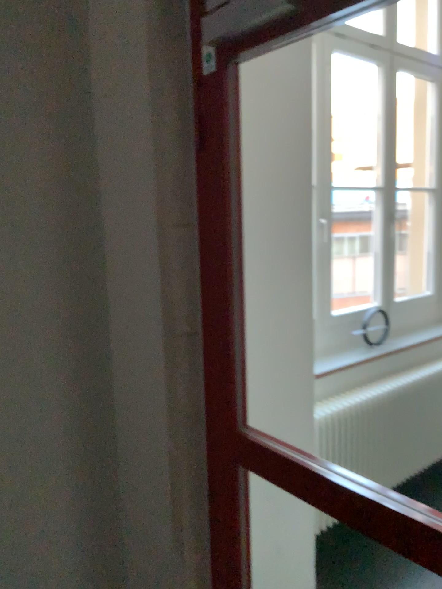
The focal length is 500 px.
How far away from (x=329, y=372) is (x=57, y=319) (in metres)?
1.53

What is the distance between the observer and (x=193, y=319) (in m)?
1.41

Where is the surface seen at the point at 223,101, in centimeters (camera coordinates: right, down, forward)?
(1, -47, 124)

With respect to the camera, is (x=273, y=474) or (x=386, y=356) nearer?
(x=273, y=474)

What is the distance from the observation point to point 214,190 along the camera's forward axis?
4.33 ft

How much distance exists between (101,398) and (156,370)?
36 centimetres

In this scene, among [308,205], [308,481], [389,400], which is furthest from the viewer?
[389,400]

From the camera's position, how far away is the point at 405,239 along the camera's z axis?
3.78 meters

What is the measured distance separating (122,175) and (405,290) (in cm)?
281

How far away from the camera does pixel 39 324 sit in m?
1.61

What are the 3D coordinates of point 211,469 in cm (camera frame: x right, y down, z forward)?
(-2, 52, 142)

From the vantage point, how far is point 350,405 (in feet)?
8.17

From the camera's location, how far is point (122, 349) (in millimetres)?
1736

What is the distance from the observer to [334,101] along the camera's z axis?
3980 millimetres

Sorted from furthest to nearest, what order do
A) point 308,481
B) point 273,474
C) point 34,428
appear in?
1. point 34,428
2. point 273,474
3. point 308,481

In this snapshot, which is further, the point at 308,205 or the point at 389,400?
the point at 389,400

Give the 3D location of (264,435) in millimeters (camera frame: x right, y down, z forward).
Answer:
(119, 392, 1324)

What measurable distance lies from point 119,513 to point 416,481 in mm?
1866

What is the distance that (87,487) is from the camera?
5.83ft

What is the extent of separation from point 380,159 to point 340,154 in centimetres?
116

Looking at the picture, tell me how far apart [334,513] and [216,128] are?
0.96 metres

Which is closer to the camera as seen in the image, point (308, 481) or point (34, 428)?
point (308, 481)

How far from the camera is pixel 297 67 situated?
1.76m
